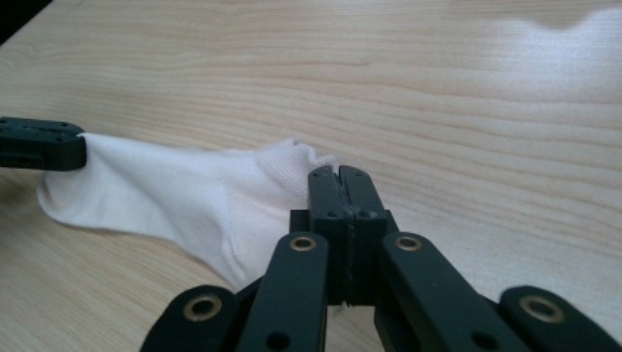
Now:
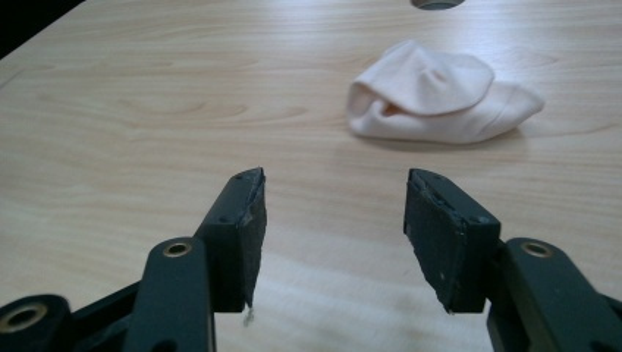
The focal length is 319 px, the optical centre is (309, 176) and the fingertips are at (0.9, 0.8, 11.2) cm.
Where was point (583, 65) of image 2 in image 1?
out of view
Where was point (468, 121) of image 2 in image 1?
out of view
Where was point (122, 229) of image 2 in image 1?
[236, 80]
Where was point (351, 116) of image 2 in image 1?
out of view
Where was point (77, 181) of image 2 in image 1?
[185, 49]
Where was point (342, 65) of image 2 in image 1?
out of view
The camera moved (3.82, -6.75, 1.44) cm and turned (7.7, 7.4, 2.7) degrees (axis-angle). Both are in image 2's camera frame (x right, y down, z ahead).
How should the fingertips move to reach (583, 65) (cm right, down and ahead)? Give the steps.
Same point in image 1: out of view, so can't triangulate
Estimated depth ≈ 20.3 cm
Right of the camera ≈ 17.6 cm
Down from the camera ≈ -7.2 cm
From the fingertips = (right, down, depth) - fingertips = (17.6, -7.2, 20.3) - (0.9, 0.8, 11.2) = (16.7, -8.0, 9.1) cm
Would the fingertips close on that exact spot? no
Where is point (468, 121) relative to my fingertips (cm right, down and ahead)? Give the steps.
Same point in image 1: out of view, so can't triangulate
Estimated depth ≈ 17.1 cm
Right of the camera = (x - centre x) · depth / focal length = (468 - 309) · 17.1 / 319 = 8.5 cm
Down from the camera = (y - centre y) · depth / focal length = (121 - 176) · 17.1 / 319 = -2.9 cm
From the fingertips = (right, down, depth) - fingertips = (8.5, -2.9, 17.1) - (0.9, 0.8, 11.2) = (7.6, -3.7, 5.9) cm
Would the fingertips close on that exact spot? no
